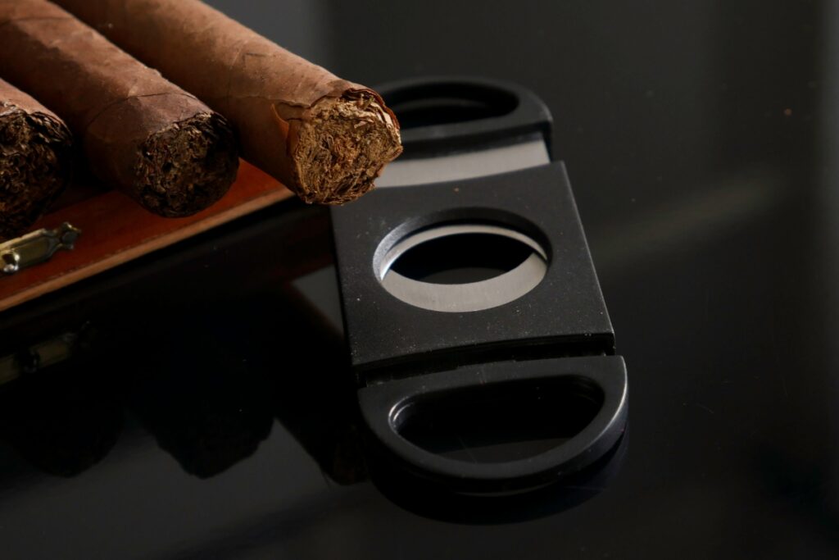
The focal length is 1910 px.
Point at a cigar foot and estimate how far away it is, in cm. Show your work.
Location: (343, 147)
Edge pixels: (304, 200), (378, 102)
Size in the image = √((378 − 304)² + (200 − 102)²) = 123 px
True size ≈ 1.9 cm
Depth = focal length × true size ÷ size in the image = 1910 × 1.9 ÷ 123 = 29.5 cm
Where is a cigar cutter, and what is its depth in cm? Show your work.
Location: (478, 298)
Edge pixels: (442, 79), (509, 489)
Size in the image = √((509 − 442)² + (489 − 79)²) = 415 px
True size ≈ 6.5 cm
Depth = focal length × true size ÷ size in the image = 1910 × 6.5 ÷ 415 = 29.9 cm
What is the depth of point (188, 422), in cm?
30.0
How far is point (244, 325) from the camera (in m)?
0.320
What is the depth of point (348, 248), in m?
0.316
